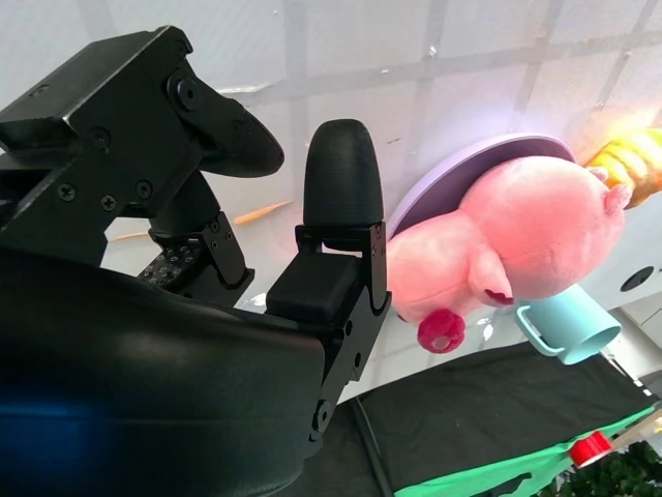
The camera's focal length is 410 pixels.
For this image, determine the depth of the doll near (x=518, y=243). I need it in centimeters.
It's roughly 28.6 cm from the lens.

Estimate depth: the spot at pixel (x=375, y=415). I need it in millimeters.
The camera is 874 mm from the spot at pixel (x=375, y=415).

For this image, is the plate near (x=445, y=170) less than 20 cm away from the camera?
nope

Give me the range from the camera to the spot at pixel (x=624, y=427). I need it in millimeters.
Its depth is about 983 mm.

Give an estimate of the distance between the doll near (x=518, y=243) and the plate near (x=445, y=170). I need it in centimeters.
Around 7.4 cm, point to point.

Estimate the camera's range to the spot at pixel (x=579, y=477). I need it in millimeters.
Somewhere near 3448 mm.

